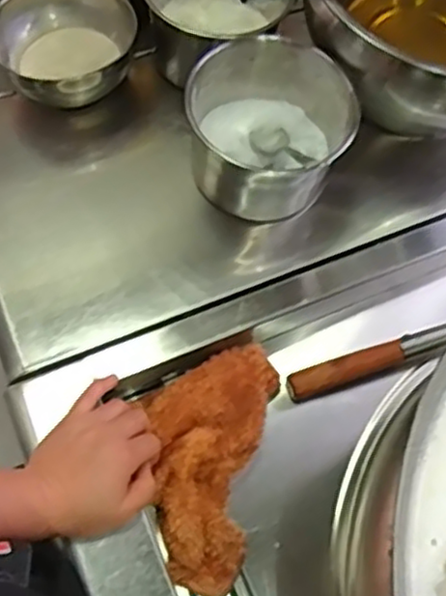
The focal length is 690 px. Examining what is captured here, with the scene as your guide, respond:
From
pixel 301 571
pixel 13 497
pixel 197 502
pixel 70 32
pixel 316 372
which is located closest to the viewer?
pixel 13 497

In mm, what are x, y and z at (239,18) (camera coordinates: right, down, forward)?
(19, -309, 755)

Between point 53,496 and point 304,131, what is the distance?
41.3 centimetres

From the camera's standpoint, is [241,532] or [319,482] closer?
[241,532]

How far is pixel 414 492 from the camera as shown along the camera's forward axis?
0.44 m

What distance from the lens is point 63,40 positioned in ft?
2.35

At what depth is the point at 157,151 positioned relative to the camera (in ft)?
2.27

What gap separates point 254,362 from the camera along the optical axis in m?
0.62

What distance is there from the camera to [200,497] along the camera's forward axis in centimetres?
58.1

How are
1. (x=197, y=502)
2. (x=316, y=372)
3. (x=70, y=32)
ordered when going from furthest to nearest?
(x=70, y=32) → (x=316, y=372) → (x=197, y=502)

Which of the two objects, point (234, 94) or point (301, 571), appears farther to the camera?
point (301, 571)

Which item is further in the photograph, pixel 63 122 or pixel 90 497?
pixel 63 122

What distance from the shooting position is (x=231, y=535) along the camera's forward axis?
587 millimetres

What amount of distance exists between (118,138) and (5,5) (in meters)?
0.17

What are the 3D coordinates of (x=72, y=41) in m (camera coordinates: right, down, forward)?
(-0.158, -0.271, 0.716)

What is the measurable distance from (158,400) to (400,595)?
259mm

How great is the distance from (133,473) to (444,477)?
23.0 centimetres

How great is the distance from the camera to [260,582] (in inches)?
23.48

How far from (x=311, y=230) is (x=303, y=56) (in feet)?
0.71

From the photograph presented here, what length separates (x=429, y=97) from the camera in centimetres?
67.0

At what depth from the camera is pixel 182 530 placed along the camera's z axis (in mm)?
569

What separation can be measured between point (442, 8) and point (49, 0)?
1.336 ft

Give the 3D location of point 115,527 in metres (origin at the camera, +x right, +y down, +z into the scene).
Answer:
(-0.082, 0.175, 0.535)
